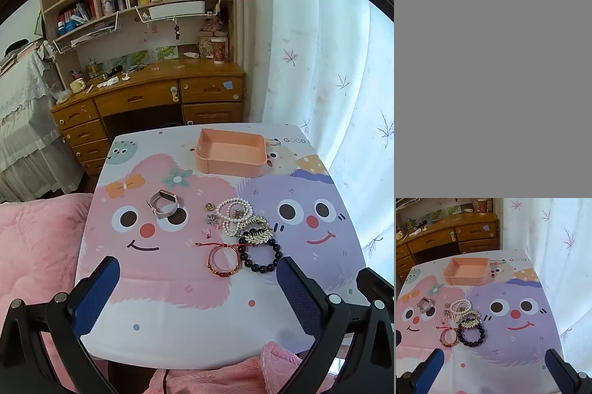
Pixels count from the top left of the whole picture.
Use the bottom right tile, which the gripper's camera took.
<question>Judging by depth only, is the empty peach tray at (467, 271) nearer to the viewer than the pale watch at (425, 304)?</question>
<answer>No.</answer>
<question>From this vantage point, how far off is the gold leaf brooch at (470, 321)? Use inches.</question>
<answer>Roughly 13.6 inches.</answer>
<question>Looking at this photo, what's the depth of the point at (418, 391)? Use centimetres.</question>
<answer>Roughly 4.8 centimetres.</answer>
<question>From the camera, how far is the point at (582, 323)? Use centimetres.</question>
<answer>Roughly 21.6 centimetres.</answer>
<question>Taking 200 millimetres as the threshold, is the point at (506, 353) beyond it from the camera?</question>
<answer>Yes.</answer>
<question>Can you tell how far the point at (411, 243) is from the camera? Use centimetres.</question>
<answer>Roughly 84.2 centimetres.</answer>
